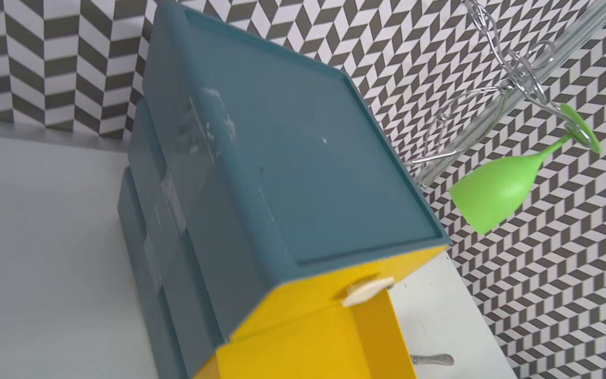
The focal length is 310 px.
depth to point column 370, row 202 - 0.24 m
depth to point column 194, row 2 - 0.37 m
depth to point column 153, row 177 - 0.26 m
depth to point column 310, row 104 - 0.27 m
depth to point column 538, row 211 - 0.67 m
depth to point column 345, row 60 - 0.51 m
